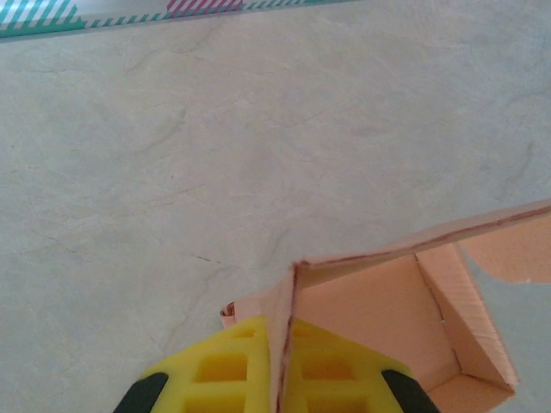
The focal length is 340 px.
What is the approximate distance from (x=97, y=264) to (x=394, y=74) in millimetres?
340

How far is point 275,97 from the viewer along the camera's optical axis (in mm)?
325

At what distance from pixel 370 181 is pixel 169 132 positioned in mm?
180

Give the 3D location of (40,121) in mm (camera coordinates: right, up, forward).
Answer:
(-191, 71, 277)

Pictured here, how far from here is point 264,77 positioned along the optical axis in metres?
0.335

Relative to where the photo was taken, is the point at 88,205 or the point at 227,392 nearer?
the point at 227,392

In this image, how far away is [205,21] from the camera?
358 mm

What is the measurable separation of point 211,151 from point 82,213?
111 millimetres

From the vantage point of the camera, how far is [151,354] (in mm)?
215

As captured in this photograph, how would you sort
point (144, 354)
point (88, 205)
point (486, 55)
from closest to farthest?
point (144, 354)
point (88, 205)
point (486, 55)

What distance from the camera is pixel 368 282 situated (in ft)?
0.805

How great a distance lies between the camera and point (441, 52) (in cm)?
39.3

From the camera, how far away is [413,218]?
0.288 meters

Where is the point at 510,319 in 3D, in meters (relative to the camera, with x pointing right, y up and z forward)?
(0.187, -0.087, 0.260)

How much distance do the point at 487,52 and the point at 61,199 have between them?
1.588ft

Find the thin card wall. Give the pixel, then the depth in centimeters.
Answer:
(284, 335), 7.4 centimeters

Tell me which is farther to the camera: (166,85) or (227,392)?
(166,85)

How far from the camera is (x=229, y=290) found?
0.240 m
